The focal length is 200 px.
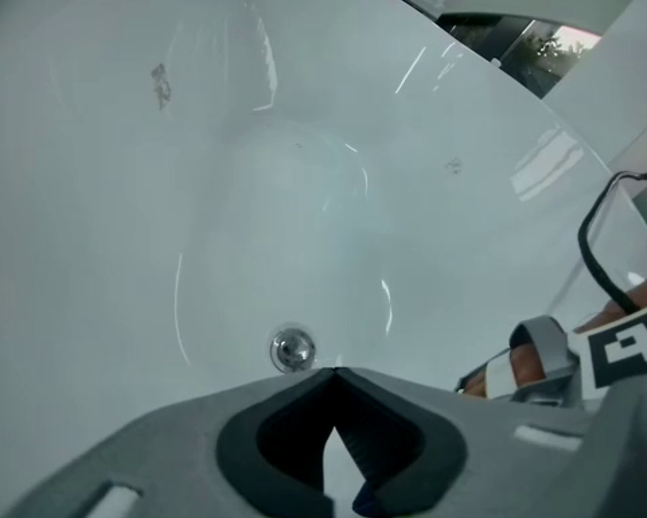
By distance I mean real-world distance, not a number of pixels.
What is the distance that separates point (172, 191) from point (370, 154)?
1.679ft

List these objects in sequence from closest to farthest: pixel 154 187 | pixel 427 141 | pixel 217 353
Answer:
pixel 217 353 → pixel 154 187 → pixel 427 141

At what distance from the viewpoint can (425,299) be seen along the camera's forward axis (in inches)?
12.32

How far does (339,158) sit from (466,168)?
353 mm

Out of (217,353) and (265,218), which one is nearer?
(217,353)

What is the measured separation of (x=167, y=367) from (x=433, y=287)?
0.42 metres

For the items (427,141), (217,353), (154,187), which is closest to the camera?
(217,353)

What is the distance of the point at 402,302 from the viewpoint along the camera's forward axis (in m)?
0.34

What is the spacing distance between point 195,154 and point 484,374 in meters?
0.58

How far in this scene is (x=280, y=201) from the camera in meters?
0.42

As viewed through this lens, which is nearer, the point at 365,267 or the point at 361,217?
the point at 365,267

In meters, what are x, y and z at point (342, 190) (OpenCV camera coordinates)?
(0.046, -0.173, 0.497)

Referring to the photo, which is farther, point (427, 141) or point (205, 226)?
point (427, 141)

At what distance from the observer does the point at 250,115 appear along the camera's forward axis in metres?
0.52

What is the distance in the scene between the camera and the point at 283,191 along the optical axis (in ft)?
1.44

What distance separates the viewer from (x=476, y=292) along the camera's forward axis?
25.6cm

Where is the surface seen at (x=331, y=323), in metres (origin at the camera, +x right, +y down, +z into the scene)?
(0.013, 0.106, 0.321)

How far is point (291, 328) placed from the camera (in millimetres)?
299

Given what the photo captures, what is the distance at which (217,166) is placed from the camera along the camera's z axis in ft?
1.35

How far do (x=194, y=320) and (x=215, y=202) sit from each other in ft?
0.75

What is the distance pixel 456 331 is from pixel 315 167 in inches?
19.30

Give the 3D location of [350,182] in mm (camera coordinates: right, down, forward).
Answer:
(70, -205, 522)

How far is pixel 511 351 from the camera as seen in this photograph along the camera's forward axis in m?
0.11
